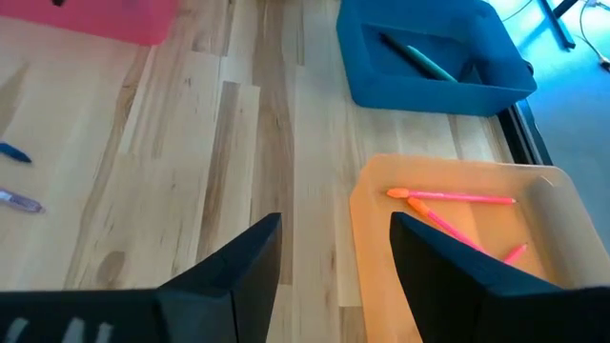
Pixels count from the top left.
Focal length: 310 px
Prompt: Give me the direct distance from the surface at column 516, row 89 to the surface at column 426, row 24. Use metres. Tell me briefly.
Response: Roughly 0.177 m.

Prompt: Looking at this photo, what's the depth of the surface at column 516, row 89, in metres? Tell me briefly.
Response: Estimated at 0.440 m.

Prompt: Is the surface at column 540, row 120 at a shallower depth than the surface at column 32, row 191?
Response: nope

Prompt: Need to know how much deeper the surface at column 593, row 197 is than the surface at column 426, row 24. Use metres. Tell me briefly.
Response: The gap is 1.312 m.

